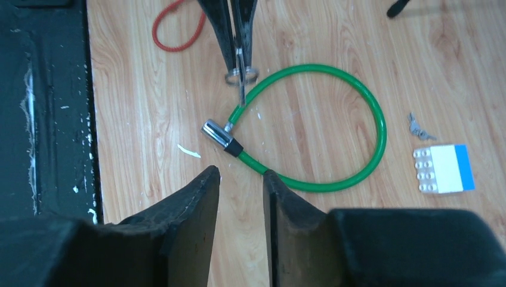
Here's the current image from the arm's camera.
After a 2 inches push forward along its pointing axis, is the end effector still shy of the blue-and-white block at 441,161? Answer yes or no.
Yes
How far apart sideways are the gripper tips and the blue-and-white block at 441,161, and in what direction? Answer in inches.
10.7 to the right
